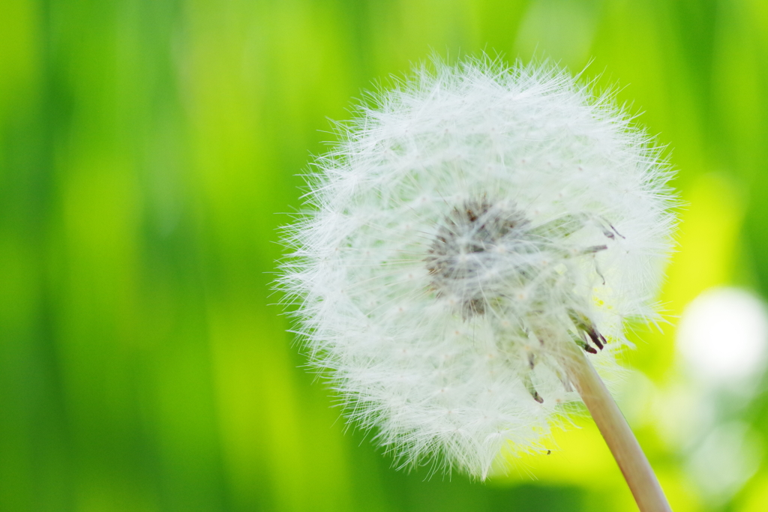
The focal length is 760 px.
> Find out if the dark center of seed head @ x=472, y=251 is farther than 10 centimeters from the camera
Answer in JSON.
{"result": false}
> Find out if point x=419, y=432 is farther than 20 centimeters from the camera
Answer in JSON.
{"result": false}
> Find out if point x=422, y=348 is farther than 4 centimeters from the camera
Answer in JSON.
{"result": true}
